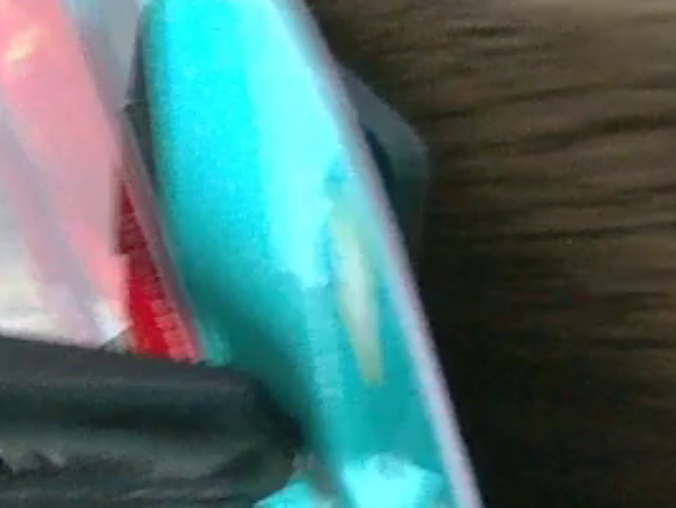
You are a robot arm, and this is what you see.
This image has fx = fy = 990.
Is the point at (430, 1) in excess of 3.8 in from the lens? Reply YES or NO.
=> NO
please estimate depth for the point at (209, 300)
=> Estimated at 4.4 in.
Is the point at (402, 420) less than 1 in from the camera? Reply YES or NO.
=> NO
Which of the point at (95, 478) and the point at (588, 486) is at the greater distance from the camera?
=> The point at (95, 478) is the farther one.
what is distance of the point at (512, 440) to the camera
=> 3.0 in or so.
